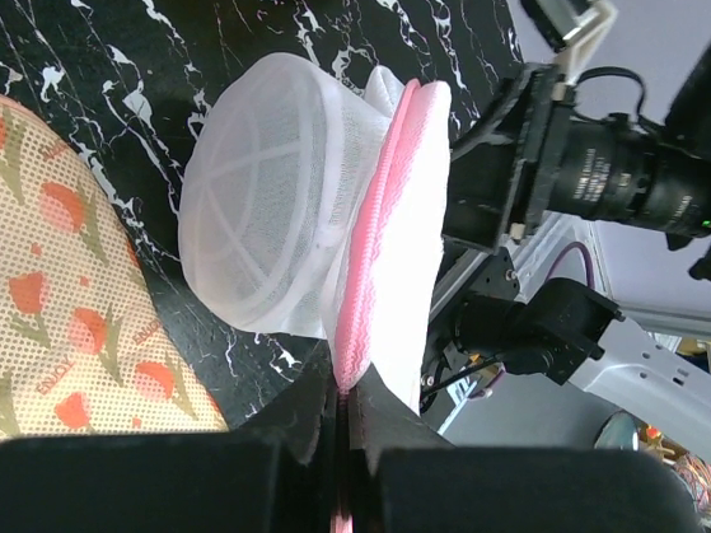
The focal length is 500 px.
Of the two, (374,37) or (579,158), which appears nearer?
(579,158)

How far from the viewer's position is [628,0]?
1.759 ft

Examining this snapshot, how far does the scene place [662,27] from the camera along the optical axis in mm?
534

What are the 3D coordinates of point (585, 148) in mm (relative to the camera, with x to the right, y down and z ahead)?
(129, -66, 281)

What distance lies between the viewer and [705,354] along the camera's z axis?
1241 mm

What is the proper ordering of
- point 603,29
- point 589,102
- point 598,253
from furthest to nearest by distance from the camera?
point 598,253 → point 589,102 → point 603,29

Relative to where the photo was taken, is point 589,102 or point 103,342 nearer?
point 103,342

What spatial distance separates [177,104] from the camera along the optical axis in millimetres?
331

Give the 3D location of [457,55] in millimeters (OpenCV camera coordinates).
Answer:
(103, -213, 508)

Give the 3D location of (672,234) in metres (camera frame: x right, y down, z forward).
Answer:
(0.198, -0.020, 0.310)

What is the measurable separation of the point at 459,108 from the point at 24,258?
1.355 ft

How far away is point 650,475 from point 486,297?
1.666 ft

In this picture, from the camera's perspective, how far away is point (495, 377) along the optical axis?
0.59 metres

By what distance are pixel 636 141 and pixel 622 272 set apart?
21.47 inches

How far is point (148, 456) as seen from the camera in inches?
1.27

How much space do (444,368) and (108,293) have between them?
341 millimetres

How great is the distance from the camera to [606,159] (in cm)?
28.1

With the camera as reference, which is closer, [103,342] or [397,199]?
[397,199]

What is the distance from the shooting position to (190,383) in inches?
12.78

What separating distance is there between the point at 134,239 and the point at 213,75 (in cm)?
12.5

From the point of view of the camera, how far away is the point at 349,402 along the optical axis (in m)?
0.09

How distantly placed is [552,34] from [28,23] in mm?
295

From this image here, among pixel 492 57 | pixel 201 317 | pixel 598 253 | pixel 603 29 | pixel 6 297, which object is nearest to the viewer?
pixel 6 297
